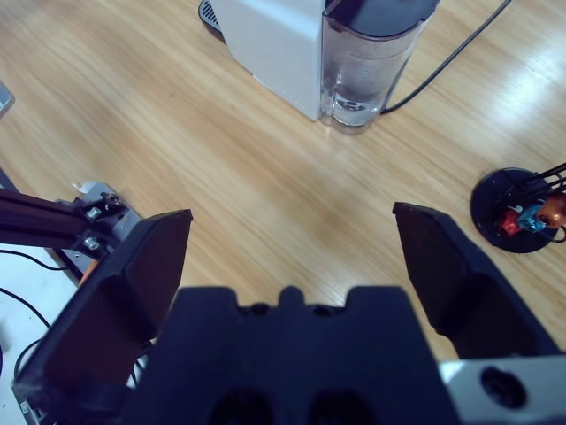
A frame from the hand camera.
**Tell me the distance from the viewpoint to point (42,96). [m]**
0.432 meters

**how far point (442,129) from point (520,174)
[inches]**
4.5 inches

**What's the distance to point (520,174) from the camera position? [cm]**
33.5 centimeters

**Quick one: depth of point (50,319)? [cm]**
37.0 centimeters

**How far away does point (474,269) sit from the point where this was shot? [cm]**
7.5 centimeters

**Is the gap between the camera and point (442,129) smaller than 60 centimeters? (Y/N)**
Y

